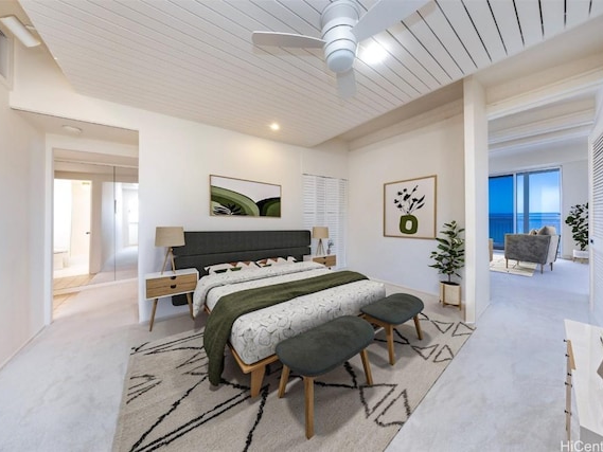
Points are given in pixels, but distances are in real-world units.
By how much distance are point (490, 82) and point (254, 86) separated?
292cm

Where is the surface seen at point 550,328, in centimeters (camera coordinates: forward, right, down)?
(251, 279, 115)

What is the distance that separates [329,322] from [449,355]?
4.18 ft

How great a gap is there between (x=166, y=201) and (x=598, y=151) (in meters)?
5.28

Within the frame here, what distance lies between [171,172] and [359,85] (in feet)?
8.62

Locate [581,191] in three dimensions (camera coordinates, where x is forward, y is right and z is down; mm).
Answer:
(6103, 7642, -958)

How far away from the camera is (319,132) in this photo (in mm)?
3808

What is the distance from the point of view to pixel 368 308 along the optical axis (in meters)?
2.19

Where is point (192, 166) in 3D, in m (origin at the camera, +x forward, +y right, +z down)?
(3.37, -1.56, -0.85)

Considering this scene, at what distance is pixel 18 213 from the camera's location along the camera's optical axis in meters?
2.49

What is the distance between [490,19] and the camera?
1643mm

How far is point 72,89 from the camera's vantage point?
2.60 meters

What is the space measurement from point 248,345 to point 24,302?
2750 mm

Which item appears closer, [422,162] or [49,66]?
[49,66]

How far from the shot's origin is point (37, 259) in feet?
9.41

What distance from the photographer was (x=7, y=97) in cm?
231

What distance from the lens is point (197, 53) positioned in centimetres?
200

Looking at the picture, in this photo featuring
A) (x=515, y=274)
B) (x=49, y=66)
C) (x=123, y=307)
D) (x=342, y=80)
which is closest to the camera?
(x=342, y=80)

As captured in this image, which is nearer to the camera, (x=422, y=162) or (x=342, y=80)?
(x=342, y=80)

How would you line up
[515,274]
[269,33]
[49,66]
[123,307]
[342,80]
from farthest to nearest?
[515,274]
[123,307]
[49,66]
[342,80]
[269,33]

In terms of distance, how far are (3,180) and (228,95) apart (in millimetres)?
2241

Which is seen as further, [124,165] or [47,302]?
[124,165]

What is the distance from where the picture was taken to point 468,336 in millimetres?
2459
